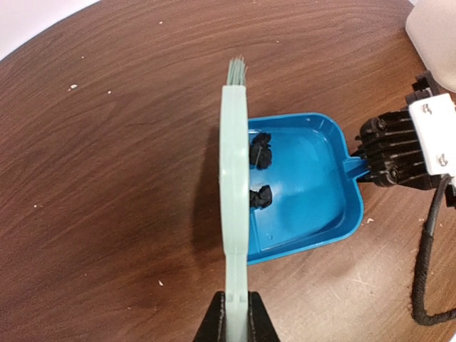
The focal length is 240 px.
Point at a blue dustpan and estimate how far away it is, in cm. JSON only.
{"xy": [315, 210], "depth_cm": 20.7}
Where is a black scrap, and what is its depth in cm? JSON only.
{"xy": [260, 154], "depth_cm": 20.6}
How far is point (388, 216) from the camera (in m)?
0.21
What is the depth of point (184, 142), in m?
0.22
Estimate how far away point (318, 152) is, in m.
0.22
